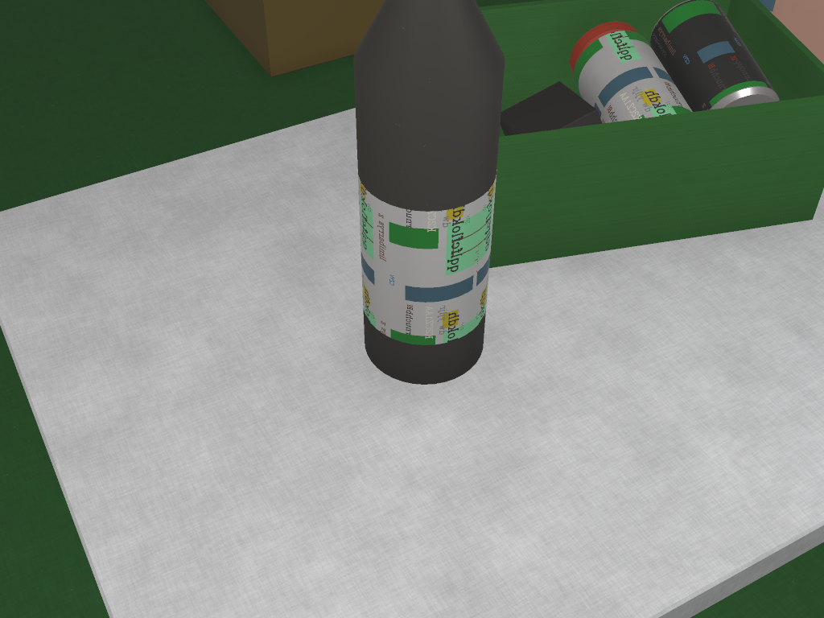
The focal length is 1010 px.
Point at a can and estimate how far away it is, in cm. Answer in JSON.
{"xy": [708, 58], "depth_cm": 81.4}
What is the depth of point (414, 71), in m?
0.554
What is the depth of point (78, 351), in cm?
73.9
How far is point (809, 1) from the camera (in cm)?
90.8
